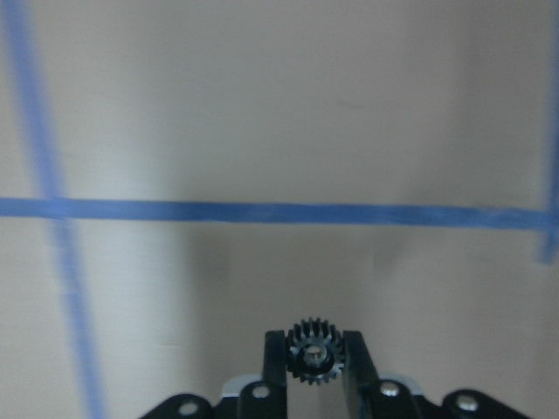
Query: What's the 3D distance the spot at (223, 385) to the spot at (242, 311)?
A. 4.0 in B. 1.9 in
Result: B. 1.9 in
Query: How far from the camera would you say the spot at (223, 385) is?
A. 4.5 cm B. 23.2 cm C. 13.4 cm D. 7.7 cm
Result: B. 23.2 cm
